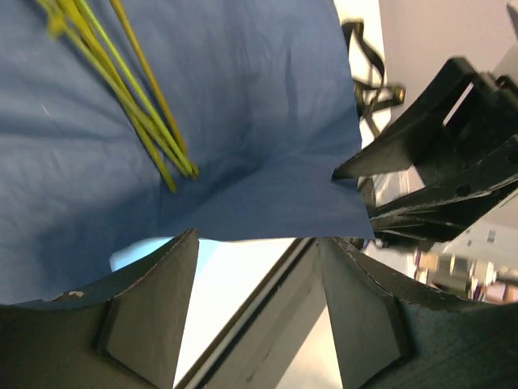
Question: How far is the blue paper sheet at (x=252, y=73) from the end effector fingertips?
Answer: 25.7 centimeters

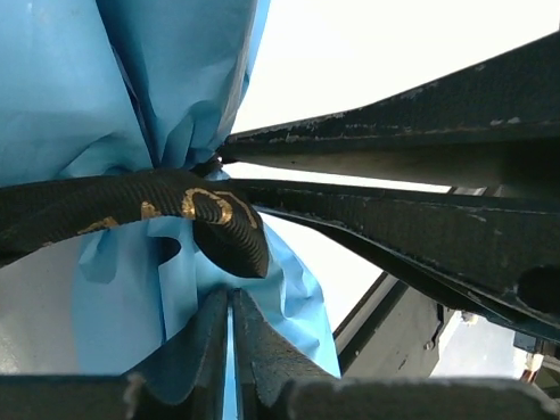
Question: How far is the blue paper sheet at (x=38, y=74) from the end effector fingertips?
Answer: 9.4 centimeters

